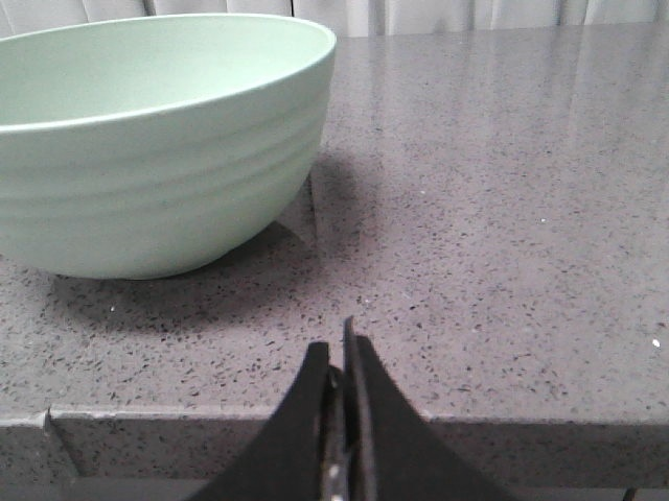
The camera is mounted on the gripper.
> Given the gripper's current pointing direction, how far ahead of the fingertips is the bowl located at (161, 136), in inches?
3 inches.
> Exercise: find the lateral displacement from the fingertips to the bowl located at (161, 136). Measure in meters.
Left: 0.06 meters.
